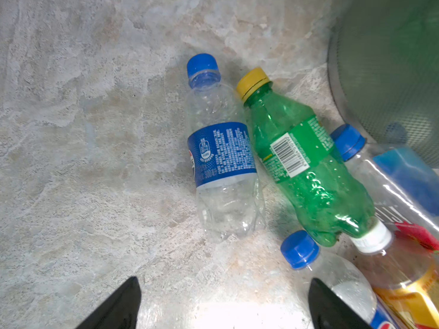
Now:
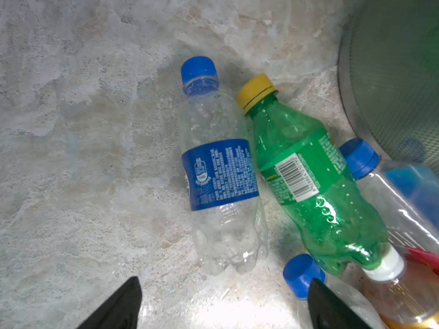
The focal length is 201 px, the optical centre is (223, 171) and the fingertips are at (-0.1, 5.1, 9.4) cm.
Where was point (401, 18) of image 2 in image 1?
[377, 17]
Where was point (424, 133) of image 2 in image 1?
[405, 118]
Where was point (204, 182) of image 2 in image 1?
[208, 159]
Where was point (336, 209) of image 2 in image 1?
[325, 182]
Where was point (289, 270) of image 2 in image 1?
[286, 243]
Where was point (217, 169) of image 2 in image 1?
[219, 147]
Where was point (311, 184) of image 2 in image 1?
[303, 160]
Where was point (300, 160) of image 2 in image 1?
[292, 139]
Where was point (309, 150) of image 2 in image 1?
[299, 130]
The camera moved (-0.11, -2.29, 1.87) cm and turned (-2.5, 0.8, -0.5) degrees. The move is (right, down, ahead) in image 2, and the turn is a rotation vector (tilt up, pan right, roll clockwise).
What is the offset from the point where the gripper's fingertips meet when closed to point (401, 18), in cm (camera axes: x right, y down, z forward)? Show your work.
In image 1: (377, 17)
Lens distortion: small
Without the rotation = (377, 17) rotated by (2.5, -0.8, 0.5) degrees = (379, 6)
Parallax in x = 379 - 401 = -22 px
Pixels from centre = 379 - 223 = 156 px
Depth = (focal length * move right - pixels from centre * move ahead) / parallax = (201 * (-0.11) - 156 * 1.87) / (-22) = (-22.11 - 291.72) / (-22) = -313.83 / (-22) = 14.3 cm
Right of the camera ≈ 12.6 cm
Down from the camera ≈ -10.2 cm
From the fingertips = (right, down, depth) - fingertips = (12.6, -10.2, 14.3) - (-0.1, 5.1, 9.4) = (12.7, -15.3, 4.9) cm
If I closed now, would that point be between the fingertips? no
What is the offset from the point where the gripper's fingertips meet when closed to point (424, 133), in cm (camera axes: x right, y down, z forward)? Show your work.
In image 1: (405, 118)
Lens distortion: small, but non-square pixels can throw off triangulation
Depth by eye ≈ 15.7 cm
Right of the camera ≈ 15.7 cm
Down from the camera ≈ -2.8 cm
From the fingertips = (right, down, depth) - fingertips = (15.7, -2.8, 15.7) - (-0.1, 5.1, 9.4) = (15.8, -7.9, 6.3) cm
If I closed now, would that point be between the fingertips? no
